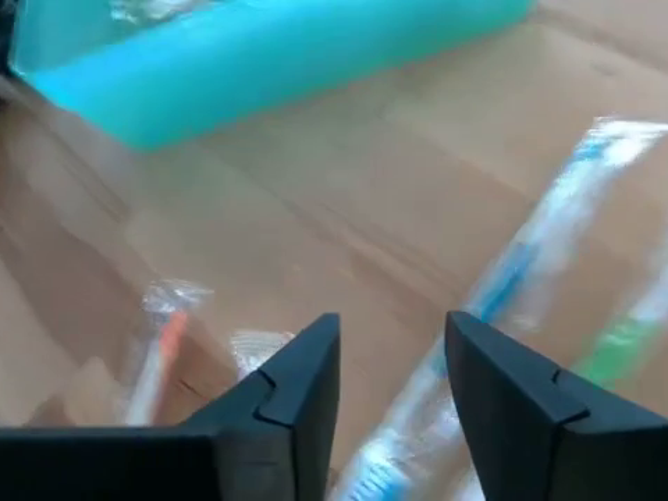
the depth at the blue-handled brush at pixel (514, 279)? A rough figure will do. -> 18 cm.
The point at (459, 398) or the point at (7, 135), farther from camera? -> The point at (7, 135).
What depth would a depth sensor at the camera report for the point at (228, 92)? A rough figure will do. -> 23 cm.
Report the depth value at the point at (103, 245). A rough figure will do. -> 24 cm.
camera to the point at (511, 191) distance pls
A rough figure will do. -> 19 cm.
